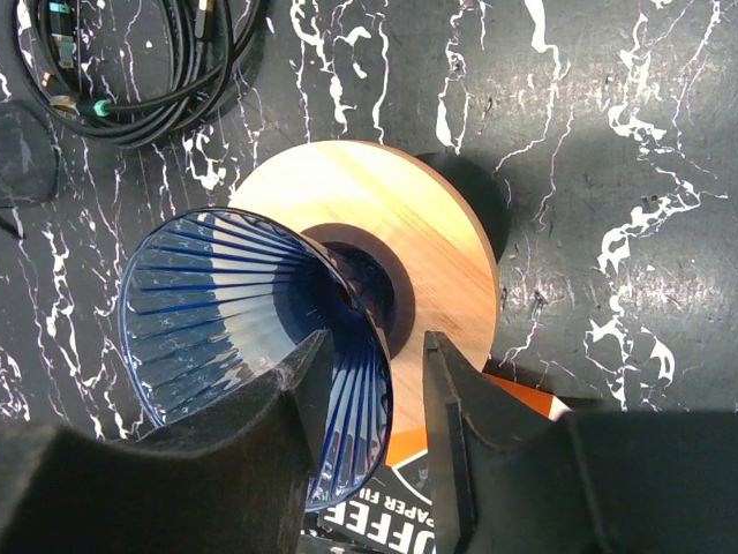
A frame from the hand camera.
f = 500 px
- depth from camera for point (534, 397)
A. 155.0 cm
B. 91.7 cm
C. 54.2 cm
D. 32.1 cm
- D. 32.1 cm
- Need depth of point (653, 447) from the camera.
A. 5.4 cm
B. 1.8 cm
C. 1.1 cm
D. 3.1 cm
- D. 3.1 cm
- Camera distance of point (247, 80)?
A. 21.4 cm
B. 13.2 cm
C. 34.8 cm
- C. 34.8 cm
- Which of point (344, 354) and point (263, 110) is at the greater distance from the camera?
A. point (263, 110)
B. point (344, 354)
- A. point (263, 110)
- From this vantage point, how far off is point (374, 287)?
A. 18.8 cm
B. 37.1 cm
C. 9.6 cm
- A. 18.8 cm
- What depth would a depth sensor at the camera report for point (718, 516)?
A. 10.0 cm
B. 1.5 cm
C. 2.9 cm
D. 5.3 cm
- C. 2.9 cm
